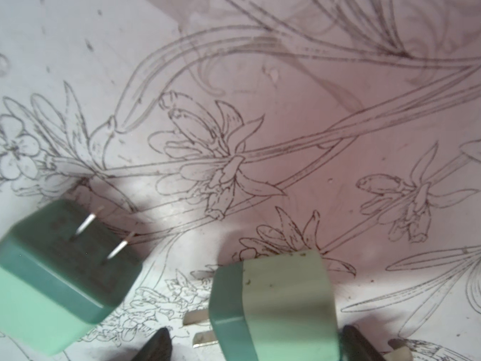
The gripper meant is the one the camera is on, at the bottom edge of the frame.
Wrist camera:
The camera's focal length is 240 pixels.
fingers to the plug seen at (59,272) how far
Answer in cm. 7.4
